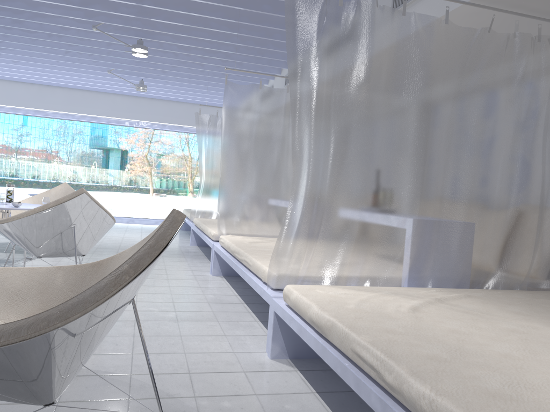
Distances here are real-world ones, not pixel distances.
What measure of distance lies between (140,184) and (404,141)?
9119 mm

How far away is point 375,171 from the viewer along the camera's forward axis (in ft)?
8.34

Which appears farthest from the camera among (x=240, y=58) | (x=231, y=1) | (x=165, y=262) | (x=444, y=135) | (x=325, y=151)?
(x=240, y=58)

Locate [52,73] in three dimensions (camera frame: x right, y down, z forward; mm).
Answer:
(-3596, -2139, 7694)

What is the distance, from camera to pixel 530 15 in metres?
2.82

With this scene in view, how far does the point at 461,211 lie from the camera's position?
8.89ft

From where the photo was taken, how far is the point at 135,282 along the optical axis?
1.29m

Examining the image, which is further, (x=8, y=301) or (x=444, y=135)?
(x=444, y=135)

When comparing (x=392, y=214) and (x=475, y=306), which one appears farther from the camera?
(x=392, y=214)

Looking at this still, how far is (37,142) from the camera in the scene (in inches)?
405

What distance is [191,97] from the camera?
898 centimetres

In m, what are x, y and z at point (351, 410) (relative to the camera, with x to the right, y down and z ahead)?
(0.30, 0.81, 1.88)

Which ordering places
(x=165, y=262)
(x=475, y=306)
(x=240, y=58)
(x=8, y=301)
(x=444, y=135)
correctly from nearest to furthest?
(x=8, y=301)
(x=475, y=306)
(x=444, y=135)
(x=165, y=262)
(x=240, y=58)

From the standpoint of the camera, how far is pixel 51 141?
1035 centimetres

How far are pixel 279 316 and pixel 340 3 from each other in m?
1.64

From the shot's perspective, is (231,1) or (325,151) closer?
(325,151)

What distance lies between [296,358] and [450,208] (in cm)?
121

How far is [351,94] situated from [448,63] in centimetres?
62

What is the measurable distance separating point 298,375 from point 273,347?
23 cm

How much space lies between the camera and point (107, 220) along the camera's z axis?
148 inches

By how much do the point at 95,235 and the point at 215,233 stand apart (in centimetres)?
126

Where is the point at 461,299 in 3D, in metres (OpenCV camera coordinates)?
(0.86, 0.43, 2.20)

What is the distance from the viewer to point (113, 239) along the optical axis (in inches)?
262
